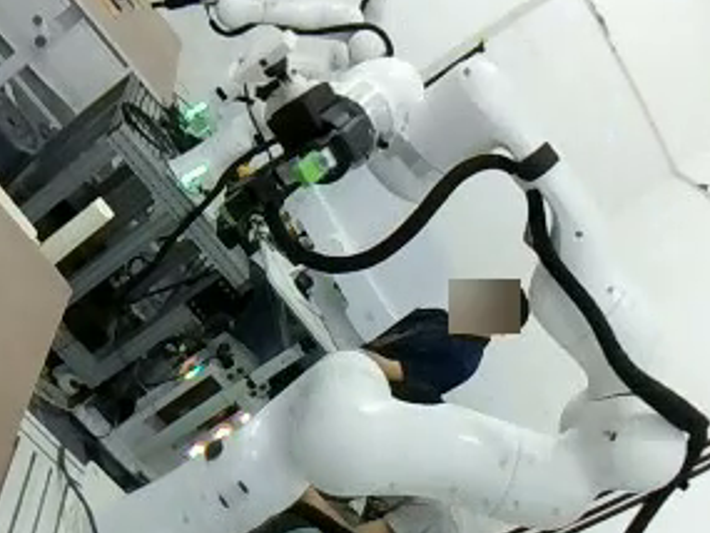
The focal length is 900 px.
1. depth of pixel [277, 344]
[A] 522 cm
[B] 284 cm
[B] 284 cm
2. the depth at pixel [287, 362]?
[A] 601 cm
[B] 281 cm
[B] 281 cm
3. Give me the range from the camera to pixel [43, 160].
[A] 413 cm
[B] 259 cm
[B] 259 cm
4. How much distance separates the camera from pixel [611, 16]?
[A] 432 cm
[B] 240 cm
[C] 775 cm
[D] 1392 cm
[A] 432 cm
